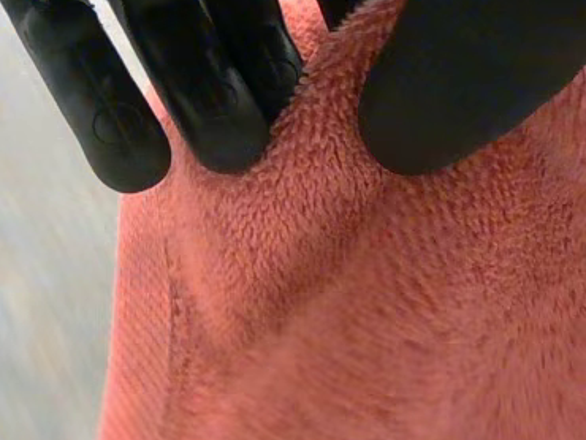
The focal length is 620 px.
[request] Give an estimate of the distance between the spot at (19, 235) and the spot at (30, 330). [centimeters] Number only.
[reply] 8.3
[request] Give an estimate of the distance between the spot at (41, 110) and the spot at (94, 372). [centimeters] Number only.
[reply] 24.7
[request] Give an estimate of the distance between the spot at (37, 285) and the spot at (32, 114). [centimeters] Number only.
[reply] 16.3
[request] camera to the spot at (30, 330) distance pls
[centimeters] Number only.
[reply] 51.2
